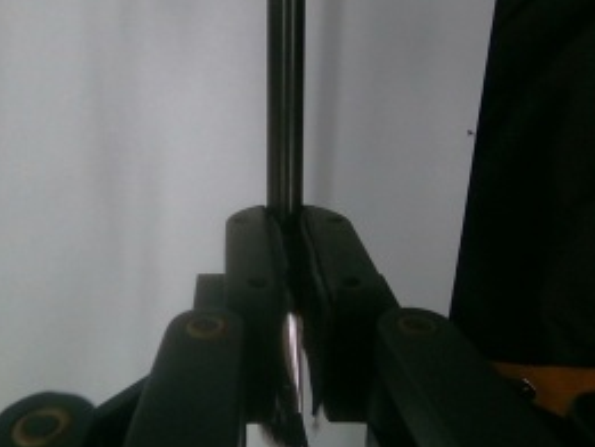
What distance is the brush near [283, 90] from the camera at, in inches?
3.7 inches
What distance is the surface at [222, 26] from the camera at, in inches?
7.0 inches
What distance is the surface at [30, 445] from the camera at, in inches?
2.0 inches
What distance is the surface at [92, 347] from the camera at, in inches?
6.6 inches
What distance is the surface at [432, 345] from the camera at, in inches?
2.7 inches
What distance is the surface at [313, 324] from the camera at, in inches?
3.3 inches
